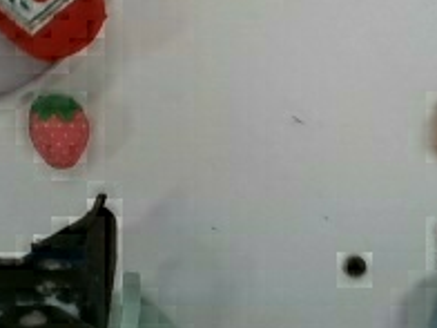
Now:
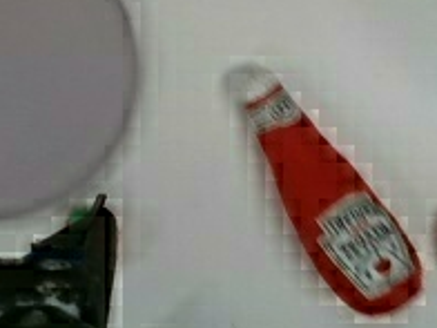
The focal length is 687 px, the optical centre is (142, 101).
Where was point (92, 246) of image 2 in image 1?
on the gripper
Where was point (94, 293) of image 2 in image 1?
on the gripper
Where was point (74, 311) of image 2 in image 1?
on the gripper
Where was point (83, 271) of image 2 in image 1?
on the gripper
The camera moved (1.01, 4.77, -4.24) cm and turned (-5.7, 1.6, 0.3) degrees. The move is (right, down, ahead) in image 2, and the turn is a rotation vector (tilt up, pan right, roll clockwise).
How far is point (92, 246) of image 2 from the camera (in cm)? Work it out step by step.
In image 1: it moves with the camera, so can't triangulate
Depth ~ 13.1 cm
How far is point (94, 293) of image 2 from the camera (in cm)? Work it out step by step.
In image 1: it moves with the camera, so can't triangulate
Depth ~ 11.7 cm
